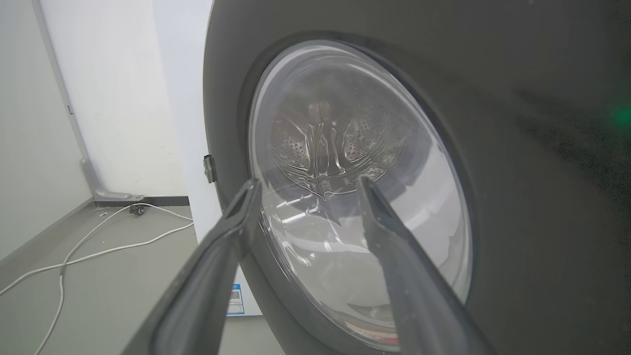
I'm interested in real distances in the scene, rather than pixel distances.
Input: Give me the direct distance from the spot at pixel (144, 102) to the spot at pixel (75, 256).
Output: 61.2 cm
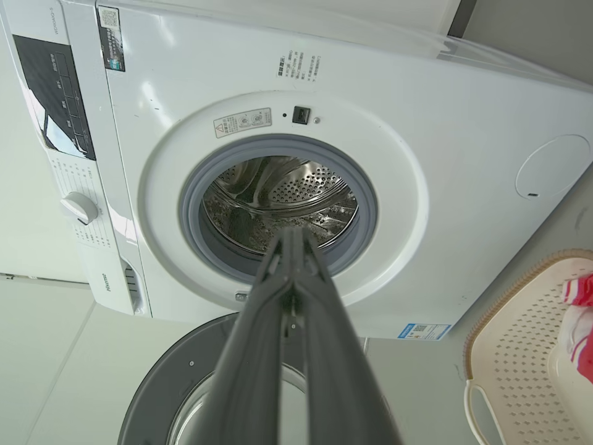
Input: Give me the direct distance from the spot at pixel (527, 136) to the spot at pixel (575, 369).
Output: 37.8 cm
